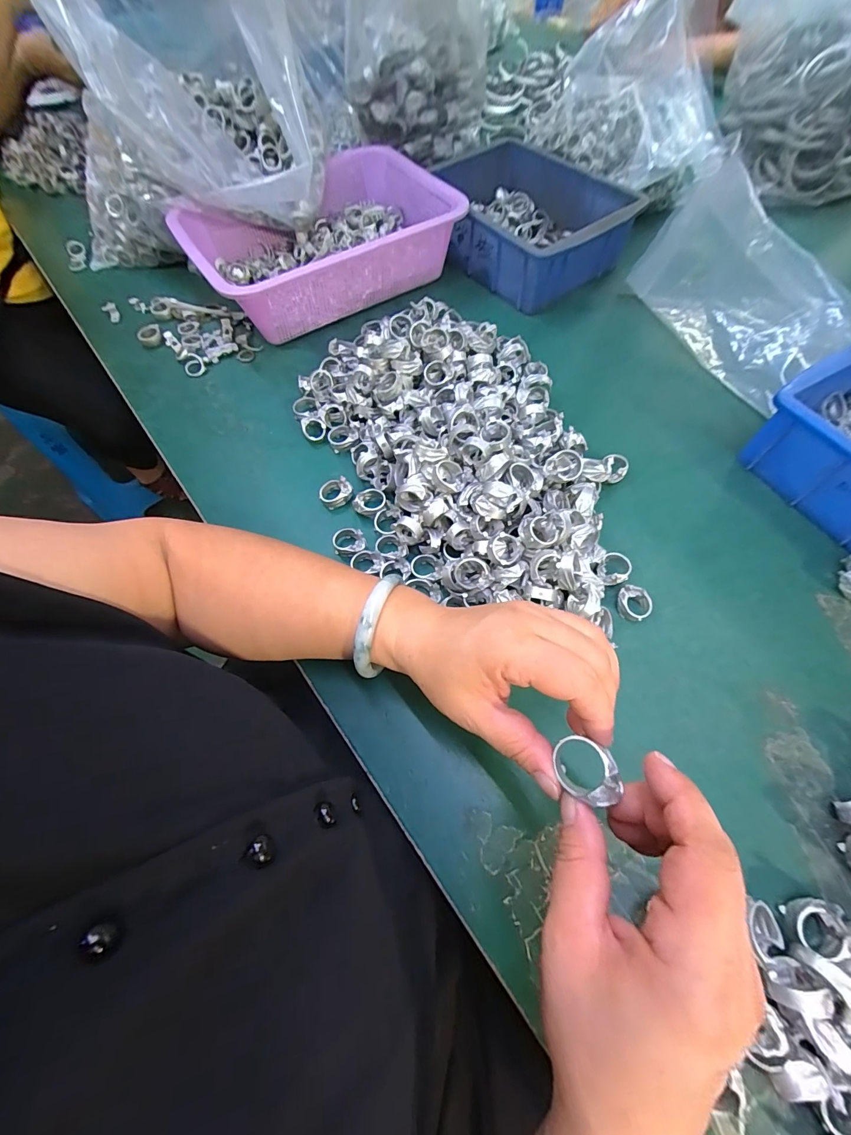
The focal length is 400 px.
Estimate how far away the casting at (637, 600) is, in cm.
31.4
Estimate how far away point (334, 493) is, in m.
0.360
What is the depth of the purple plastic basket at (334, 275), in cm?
50.0
